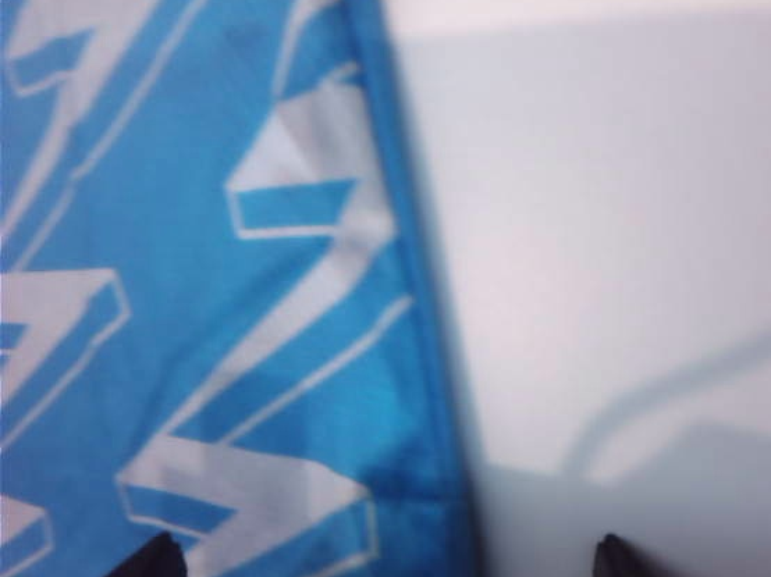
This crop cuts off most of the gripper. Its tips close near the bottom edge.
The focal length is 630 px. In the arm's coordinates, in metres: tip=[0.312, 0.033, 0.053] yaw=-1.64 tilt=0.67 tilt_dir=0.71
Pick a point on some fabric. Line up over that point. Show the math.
Fabric: pixel (224, 377)
Spot straight below the gripper: (469, 504)
Gap right in the picture ≈ -0.064 m
Gap up in the picture ≈ 0.017 m
Picture right, in the arm's axes = (cos(yaw), sin(yaw)) = (cos(-1.64), sin(-1.64)) = (-0.069, -0.998)
Picture up, in the arm's axes = (-sin(yaw), cos(yaw)) = (0.998, -0.069)
Move = gap right × picture right + gap up × picture up = -0.064 × (-0.069, -0.998) + 0.017 × (0.998, -0.069) = (0.021, 0.063) m
New position = tip + move = (0.312, 0.033) + (0.021, 0.063) = (0.333, 0.096) m
Distance to move = √(0.021² + 0.063²) = 0.066 m
Lined up already (within 0.02 m)? 0.066 ≥ 0.02, so no
